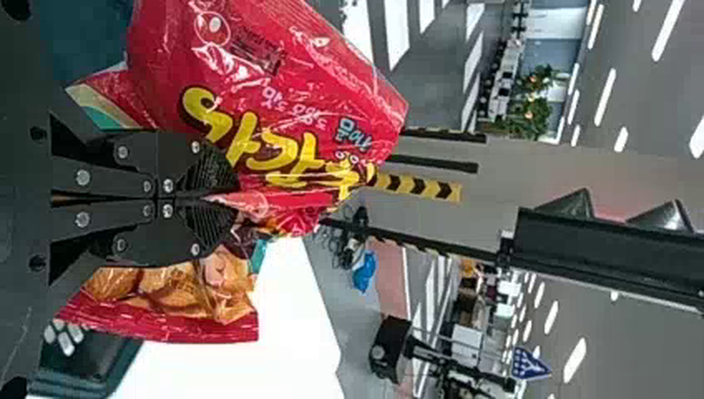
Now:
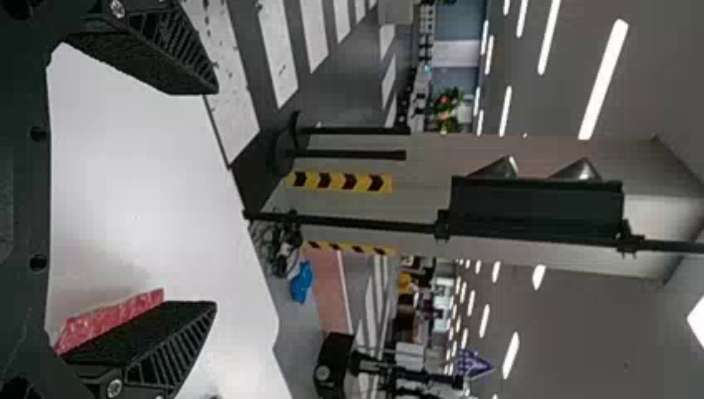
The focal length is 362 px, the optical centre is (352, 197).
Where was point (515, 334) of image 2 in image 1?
[582, 342]
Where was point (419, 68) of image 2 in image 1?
[509, 43]
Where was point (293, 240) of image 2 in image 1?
[359, 236]
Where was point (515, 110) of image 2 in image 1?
[615, 99]
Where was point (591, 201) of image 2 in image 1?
[674, 255]
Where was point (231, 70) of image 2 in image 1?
hidden
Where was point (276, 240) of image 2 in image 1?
[344, 236]
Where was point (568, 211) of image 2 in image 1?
[644, 261]
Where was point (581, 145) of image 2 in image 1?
[685, 167]
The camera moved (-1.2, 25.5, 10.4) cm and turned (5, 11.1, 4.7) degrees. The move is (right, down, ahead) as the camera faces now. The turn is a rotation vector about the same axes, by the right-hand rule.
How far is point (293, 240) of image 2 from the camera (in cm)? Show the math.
Match in image 1: (359, 236)
Lens distortion: small
Without the rotation = (359, 236) rotated by (-5, -11.1, -4.7) degrees = (292, 271)
Shift in y = 271 - 240 = 31 px
Pixels from centre = 271 - 197 = 74 px
Depth = (focal length × move down - pixels from centre × move ahead) / shift = (362 × 25.5 - 74 × 10.4) / 31 = (9231 - 769.6) / 31 = 8461.4 / 31 = 272.9 cm
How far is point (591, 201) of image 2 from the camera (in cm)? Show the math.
Match in image 1: (674, 255)
Lens distortion: small
Without the rotation = (674, 255) rotated by (-5, -11.1, -4.7) degrees = (573, 257)
Shift in y = 257 - 201 = 56 px
Pixels from centre = 257 - 197 = 60 px
Depth = (focal length × move down - pixels from centre × move ahead) / shift = (362 × 25.5 - 60 × 10.4) / 56 = (9231 - 624) / 56 = 8607 / 56 = 153.7 cm
